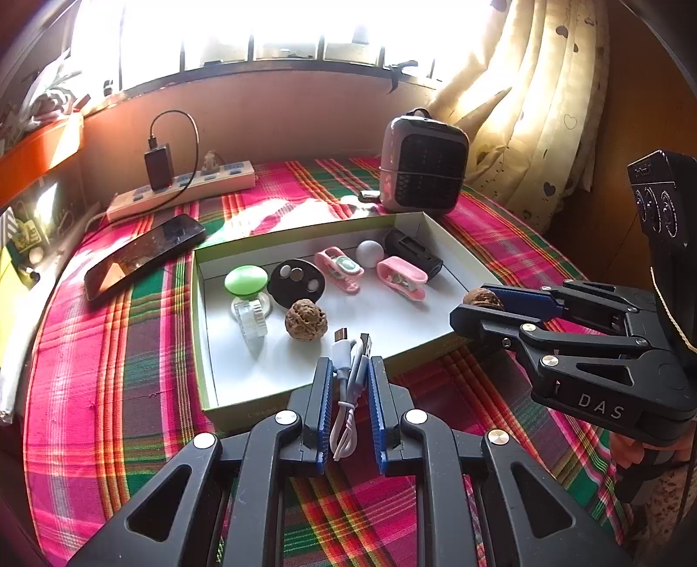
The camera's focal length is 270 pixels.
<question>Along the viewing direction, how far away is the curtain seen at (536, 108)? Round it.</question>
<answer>0.46 m</answer>
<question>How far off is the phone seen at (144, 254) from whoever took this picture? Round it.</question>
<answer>0.23 m</answer>
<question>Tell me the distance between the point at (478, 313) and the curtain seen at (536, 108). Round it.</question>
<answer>0.76 m</answer>
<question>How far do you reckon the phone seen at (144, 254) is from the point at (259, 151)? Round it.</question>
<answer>0.35 m</answer>
